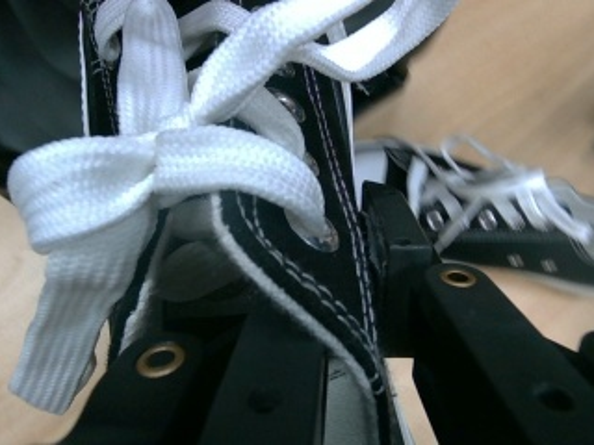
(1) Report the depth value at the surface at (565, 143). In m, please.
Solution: 0.34 m.
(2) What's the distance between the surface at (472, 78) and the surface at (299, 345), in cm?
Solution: 36 cm.
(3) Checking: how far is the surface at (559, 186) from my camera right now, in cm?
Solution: 23 cm.
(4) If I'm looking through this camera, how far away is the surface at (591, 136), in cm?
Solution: 34 cm.
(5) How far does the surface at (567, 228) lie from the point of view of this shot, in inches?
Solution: 9 in.
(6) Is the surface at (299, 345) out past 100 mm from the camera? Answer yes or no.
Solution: No.
